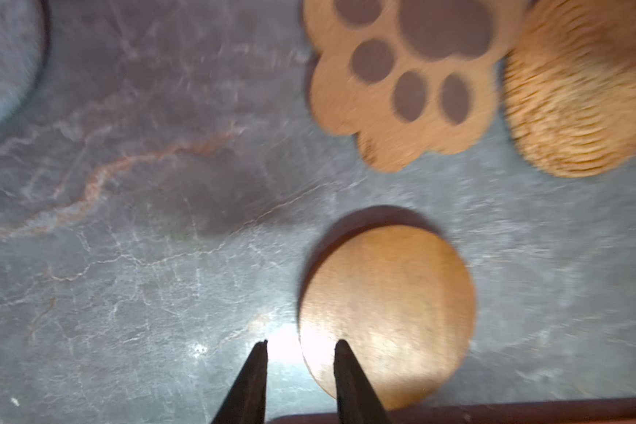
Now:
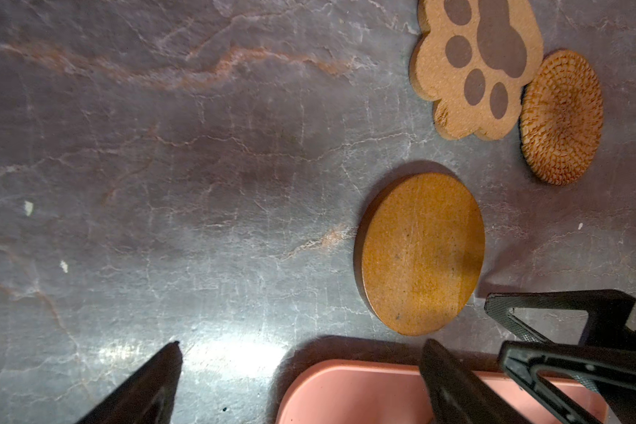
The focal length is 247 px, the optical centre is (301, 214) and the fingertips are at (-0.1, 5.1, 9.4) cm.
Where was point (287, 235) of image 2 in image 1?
[207, 331]
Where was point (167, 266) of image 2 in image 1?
[99, 384]
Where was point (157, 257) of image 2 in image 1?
[87, 378]
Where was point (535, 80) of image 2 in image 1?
[518, 46]
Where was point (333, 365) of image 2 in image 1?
out of view
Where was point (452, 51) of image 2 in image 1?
[362, 64]
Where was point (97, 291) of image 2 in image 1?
[47, 416]
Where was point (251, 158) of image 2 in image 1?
[146, 268]
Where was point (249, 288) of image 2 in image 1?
[182, 388]
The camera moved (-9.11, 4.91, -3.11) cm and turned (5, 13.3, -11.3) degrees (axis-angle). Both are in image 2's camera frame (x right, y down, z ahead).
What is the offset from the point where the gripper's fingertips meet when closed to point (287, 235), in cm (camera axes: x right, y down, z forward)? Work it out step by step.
Same point in image 1: (207, 331)
Lens distortion: small
Without the rotation = (207, 331) rotated by (-5, -13.3, 11.3) degrees = (98, 347)
Shift in x = 98 - 287 = -189 px
Pixels from centre = 98 - 301 = -203 px
Depth = (focal length · move right - pixels from centre · move ahead) / shift = (247 · (-9.11) - (-203) · (-3.11)) / (-189) = (-2250.17 - 631.33) / (-189) = -2881.5 / (-189) = 15.2 cm
Right of the camera = (x - centre x) · depth / focal length = (287 - 301) · 15.2 / 247 = -0.9 cm
Down from the camera = (y - centre y) · depth / focal length = (235 - 214) · 15.2 / 247 = 1.3 cm
From the fingertips = (right, down, depth) - fingertips = (-0.9, 1.3, 15.2) - (-0.1, 5.1, 9.4) = (-0.8, -3.8, 5.8) cm
Would the fingertips close on that exact spot? no
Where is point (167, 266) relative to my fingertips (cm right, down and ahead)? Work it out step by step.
Same point in image 1: (99, 384)
Lens distortion: small
Without the rotation = (99, 384) rotated by (-5, -13.3, 11.3) degrees = (-94, 410)
Shift in x = -94 - 167 = -261 px
Pixels from centre = -94 - 301 = -395 px
Depth = (focal length · move right - pixels from centre · move ahead) / shift = (247 · (-9.11) - (-395) · (-3.11)) / (-261) = (-2250.17 - 1228.45) / (-261) = -3478.62 / (-261) = 13.3 cm
Right of the camera ≈ -7.2 cm
Down from the camera ≈ 2.6 cm
From the fingertips = (right, down, depth) - fingertips = (-7.2, 2.6, 13.3) - (-0.1, 5.1, 9.4) = (-7.1, -2.5, 3.9) cm
Would the fingertips close on that exact spot? no
